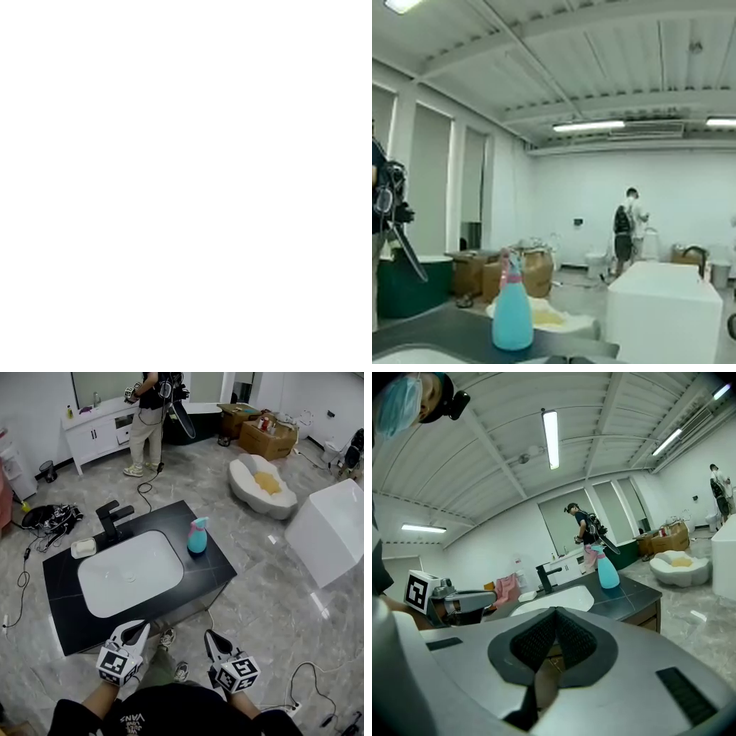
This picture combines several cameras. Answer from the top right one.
**Question:** What's the z-distance of pixel (460,280) from the camera (centimeters)?
**Answer:** About 288 cm.

**Question:** distance camera the spray bottle near (514,312)
Give it in centimeters.
**Answer:** About 44 cm.

**Question:** Checking: how far is pixel (406,127) from the spray bottle near (514,312) (centimeters)?
**Answer:** About 326 cm.

**Question:** Let me check the distance from pixel (587,189) to pixel (423,363). Give it in centimeters.
**Answer:** About 485 cm.

**Question:** Can you see whether pixel (406,127) or pixel (423,363) is farther from the camera?
**Answer:** Pixel (406,127).

